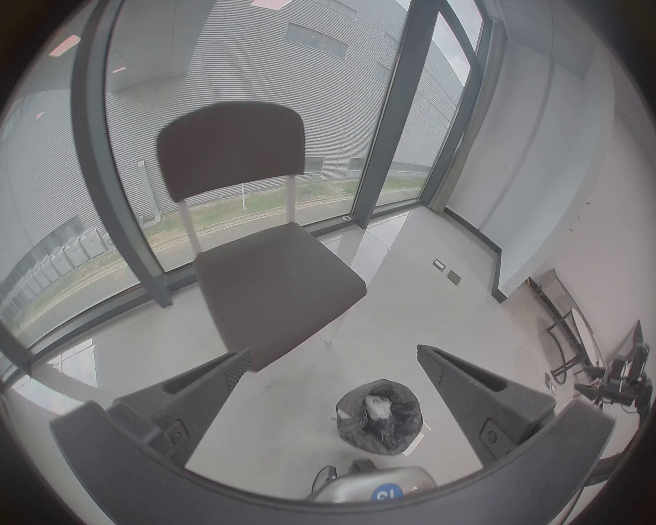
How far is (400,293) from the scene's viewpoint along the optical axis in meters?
1.077

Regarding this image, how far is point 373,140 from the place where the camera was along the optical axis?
3.522 ft

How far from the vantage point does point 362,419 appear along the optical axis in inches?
15.20

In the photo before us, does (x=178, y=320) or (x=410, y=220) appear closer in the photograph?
(x=178, y=320)

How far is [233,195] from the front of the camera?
0.773 meters

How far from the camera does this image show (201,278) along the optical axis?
39.1 cm

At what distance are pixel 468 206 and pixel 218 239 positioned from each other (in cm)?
296.3

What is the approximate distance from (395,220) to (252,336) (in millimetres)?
1776

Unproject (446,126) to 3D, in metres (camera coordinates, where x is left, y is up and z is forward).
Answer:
(-1.407, 1.621, 1.500)

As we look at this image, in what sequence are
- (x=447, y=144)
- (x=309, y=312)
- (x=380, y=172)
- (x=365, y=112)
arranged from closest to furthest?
(x=309, y=312) < (x=365, y=112) < (x=380, y=172) < (x=447, y=144)

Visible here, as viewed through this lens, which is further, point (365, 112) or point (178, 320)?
point (365, 112)

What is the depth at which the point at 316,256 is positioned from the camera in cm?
51.6

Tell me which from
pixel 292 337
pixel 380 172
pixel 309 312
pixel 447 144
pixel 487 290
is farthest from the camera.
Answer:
pixel 447 144

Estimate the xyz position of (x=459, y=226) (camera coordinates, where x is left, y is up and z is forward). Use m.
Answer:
(-1.913, 0.542, 2.166)

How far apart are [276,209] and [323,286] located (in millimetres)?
740

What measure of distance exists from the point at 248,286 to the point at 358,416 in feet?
1.509

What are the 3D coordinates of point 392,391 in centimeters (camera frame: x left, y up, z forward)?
(-20.9, -40.8, 47.0)

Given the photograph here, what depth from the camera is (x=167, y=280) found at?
72.0 centimetres

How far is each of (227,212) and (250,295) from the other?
0.638 metres

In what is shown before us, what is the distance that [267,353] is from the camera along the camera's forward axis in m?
0.309

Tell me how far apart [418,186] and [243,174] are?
2.274 meters

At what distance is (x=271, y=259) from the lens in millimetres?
470

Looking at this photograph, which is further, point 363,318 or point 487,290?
point 487,290
